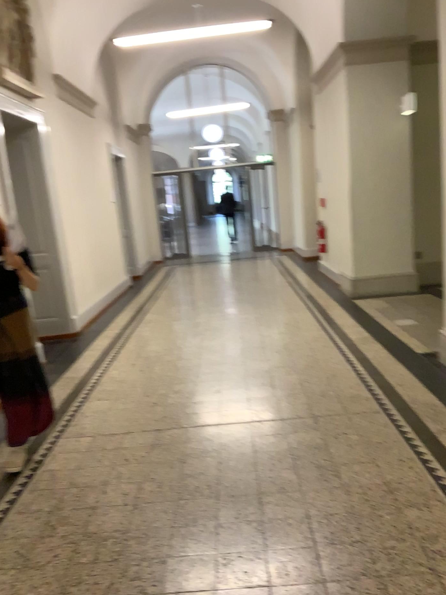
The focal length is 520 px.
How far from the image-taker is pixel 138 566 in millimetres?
2051

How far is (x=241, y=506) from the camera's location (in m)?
2.39

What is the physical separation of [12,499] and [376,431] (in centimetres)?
199

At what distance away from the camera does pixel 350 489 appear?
2434mm

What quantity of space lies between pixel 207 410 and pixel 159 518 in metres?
1.20

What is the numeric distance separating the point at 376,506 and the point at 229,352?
2.59 m

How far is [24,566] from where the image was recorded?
7.00 feet

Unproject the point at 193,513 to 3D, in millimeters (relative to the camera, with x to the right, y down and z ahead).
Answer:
(-135, 989, 2362)

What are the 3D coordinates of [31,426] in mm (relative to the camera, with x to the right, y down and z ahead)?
(-1142, 774, 3086)

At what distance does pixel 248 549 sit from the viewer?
2094mm

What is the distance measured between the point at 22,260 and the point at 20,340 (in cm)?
48

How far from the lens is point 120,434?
10.7 feet

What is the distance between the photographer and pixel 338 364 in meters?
4.13

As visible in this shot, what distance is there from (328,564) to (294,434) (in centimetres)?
109

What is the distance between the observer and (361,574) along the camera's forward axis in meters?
1.91

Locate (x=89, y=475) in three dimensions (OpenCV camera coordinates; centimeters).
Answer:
(-72, 96, 280)

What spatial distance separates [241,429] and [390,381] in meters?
1.20

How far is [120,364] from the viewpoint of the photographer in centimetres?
472
